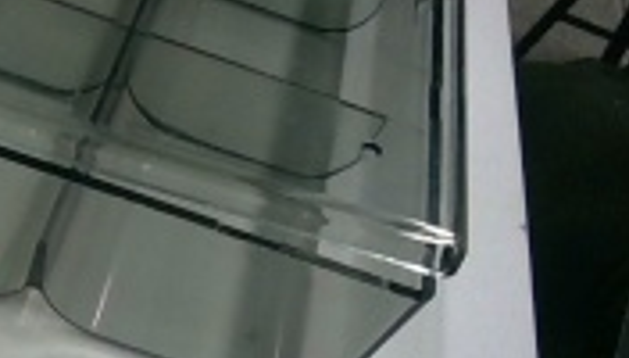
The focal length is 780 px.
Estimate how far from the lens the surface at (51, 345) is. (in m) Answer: Its depth is about 0.141 metres.
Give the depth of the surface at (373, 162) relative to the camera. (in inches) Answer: Maybe 7.0 inches.
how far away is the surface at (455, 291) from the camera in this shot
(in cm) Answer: 19.2 centimetres or so.
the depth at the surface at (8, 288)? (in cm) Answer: The surface at (8, 288) sits about 13.8 centimetres away.
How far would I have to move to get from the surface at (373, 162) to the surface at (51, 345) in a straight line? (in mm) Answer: approx 80 millimetres
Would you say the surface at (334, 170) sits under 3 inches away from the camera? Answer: nope
